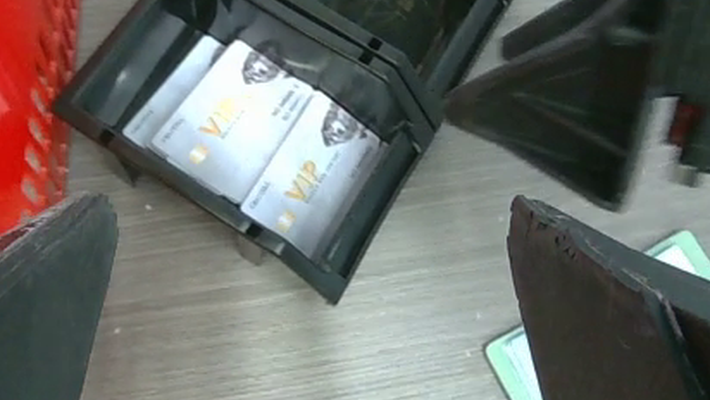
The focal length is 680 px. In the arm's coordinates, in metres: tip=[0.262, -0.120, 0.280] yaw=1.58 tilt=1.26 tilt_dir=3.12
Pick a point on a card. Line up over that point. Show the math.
Card: pixel (233, 121)
Where the gripper would land: (271, 330)
Error right in the image ≈ -0.026 m
Error up in the image ≈ 0.118 m
Image right, in the arm's axes = (cos(yaw), sin(yaw)) = (cos(1.58), sin(1.58)) = (-0.009, 1.000)
Image up, in the arm's axes = (-sin(yaw), cos(yaw)) = (-1.000, -0.009)
Move = error right × image right + error up × image up = -0.026 × (-0.009, 1.000) + 0.118 × (-1.000, -0.009) = (-0.118, -0.027) m
Target = tip + move = (0.262, -0.120) + (-0.118, -0.027) = (0.144, -0.147) m
Length of the move = √((-0.118)² + (-0.027)²) = 0.121 m
Lined up before the move (within 0.02 m)? 0.121 ≥ 0.02, so no
